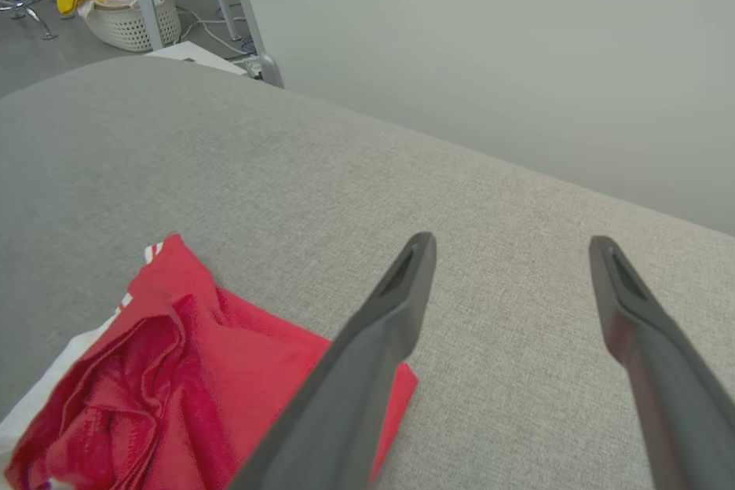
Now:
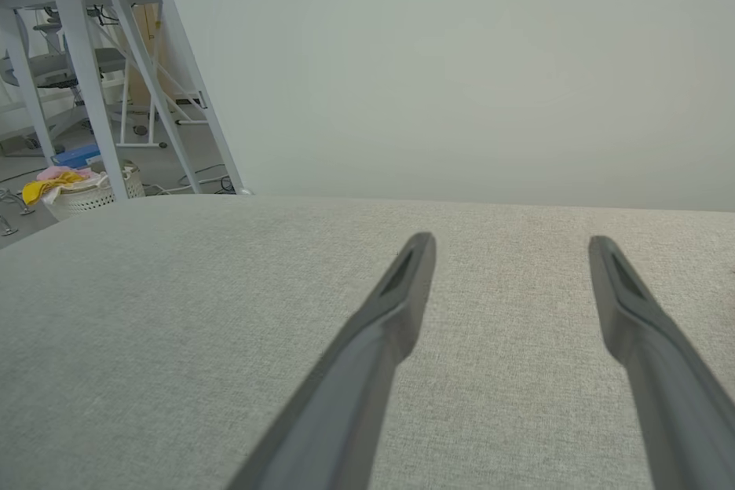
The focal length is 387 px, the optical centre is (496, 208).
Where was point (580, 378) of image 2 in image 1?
[516, 457]
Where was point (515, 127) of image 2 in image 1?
[563, 68]
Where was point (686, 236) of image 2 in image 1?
[702, 286]
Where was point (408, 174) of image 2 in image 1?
[435, 86]
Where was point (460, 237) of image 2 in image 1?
[453, 218]
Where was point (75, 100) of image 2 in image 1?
out of view
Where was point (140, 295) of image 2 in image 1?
[113, 210]
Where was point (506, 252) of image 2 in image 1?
[494, 255]
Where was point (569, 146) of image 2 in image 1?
[619, 106]
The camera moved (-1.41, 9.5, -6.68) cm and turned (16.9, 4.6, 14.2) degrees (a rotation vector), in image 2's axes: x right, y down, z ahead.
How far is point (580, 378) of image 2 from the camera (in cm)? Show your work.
Match in image 1: (516, 457)
Lens distortion: small
Corrected for the turn = (516, 457) rotated by (-16.9, -4.6, -14.2) degrees = (581, 645)
Parallax in y = 645 − 378 = 267 px
Pixels from centre = 645 − 208 = 437 px
Depth = (focal length × move down − pixels from centre × move ahead) / parallax = (387 × 9.5 − 437 × (-6.68)) / 267 = (3676.5 − (-2919.16)) / 267 = 6595.66 / 267 = 24.7 cm
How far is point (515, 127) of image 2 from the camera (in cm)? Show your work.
Match in image 1: (563, 68)
Lens distortion: small
Corrected for the turn = (563, 68) rotated by (-16.9, -4.6, -14.2) degrees = (508, 180)
Parallax in y = 180 − 127 = 53 px
Pixels from centre = 180 − 208 = -28 px
Depth = (focal length × move down − pixels from centre × move ahead) / parallax = (387 × 9.5 − (-28) × (-6.68)) / 53 = (3676.5 − 187.04) / 53 = 3489.46 / 53 = 65.8 cm
